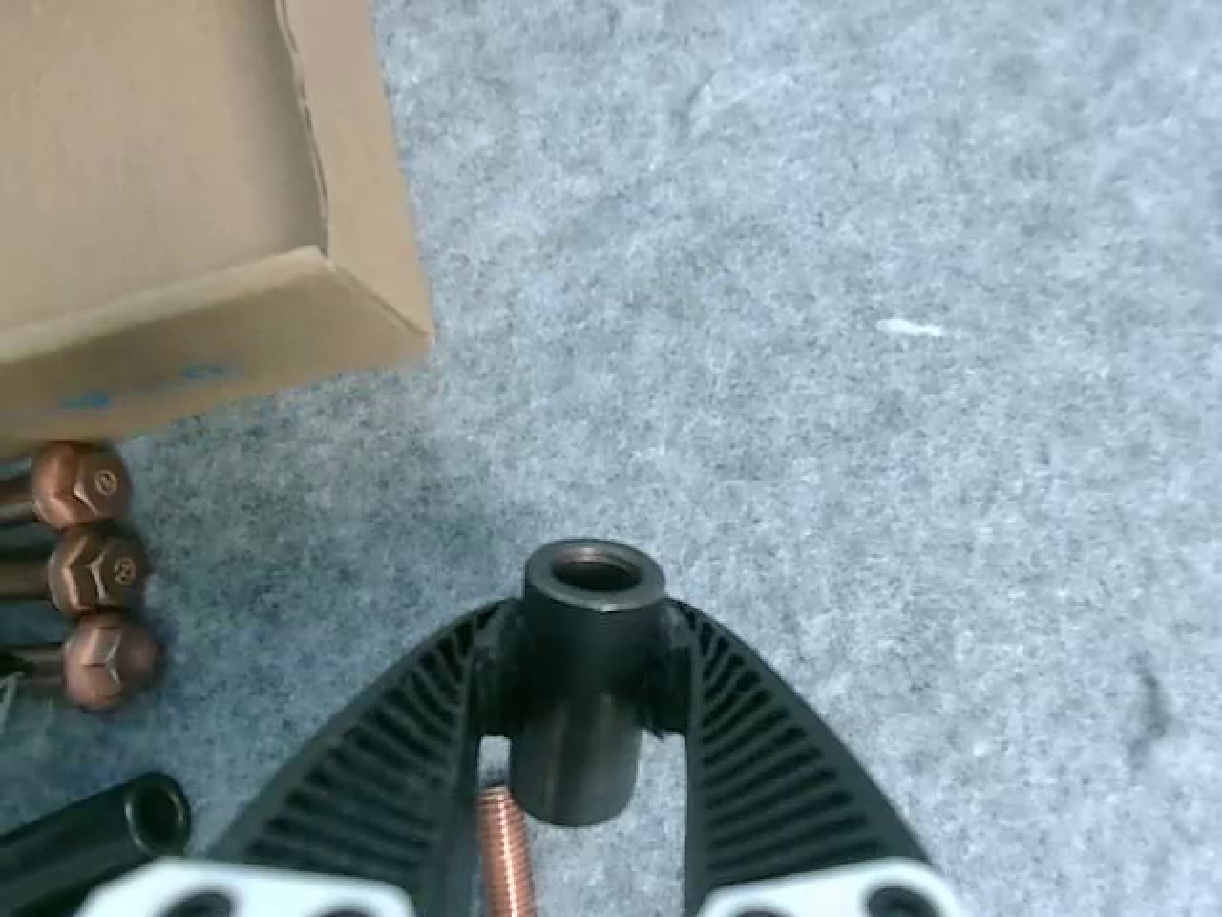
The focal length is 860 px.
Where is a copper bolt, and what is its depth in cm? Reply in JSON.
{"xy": [73, 486], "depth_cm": 17.6}
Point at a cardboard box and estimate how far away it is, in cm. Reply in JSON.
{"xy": [210, 247], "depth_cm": 19.1}
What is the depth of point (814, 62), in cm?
18.4
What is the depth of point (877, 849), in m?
0.081
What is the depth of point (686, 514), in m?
0.177
